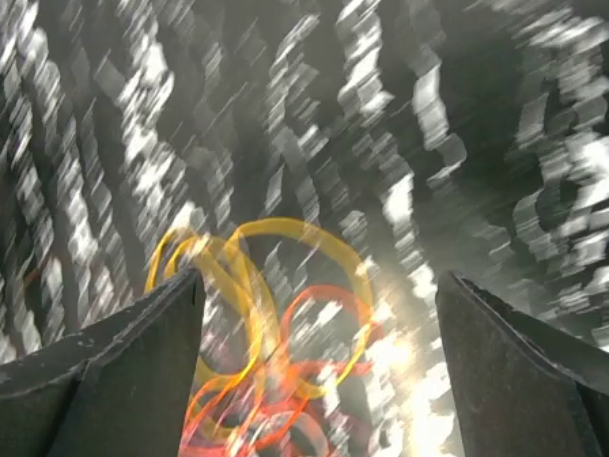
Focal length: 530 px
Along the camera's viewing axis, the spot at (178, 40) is 17.5 in out.
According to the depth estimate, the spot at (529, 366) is 3.3 in from the camera.
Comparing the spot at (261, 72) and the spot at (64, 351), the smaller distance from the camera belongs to the spot at (64, 351).
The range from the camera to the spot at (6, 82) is 22.1 in.
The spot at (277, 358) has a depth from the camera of 16.5 in.
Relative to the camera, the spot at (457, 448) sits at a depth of 13.9 in.
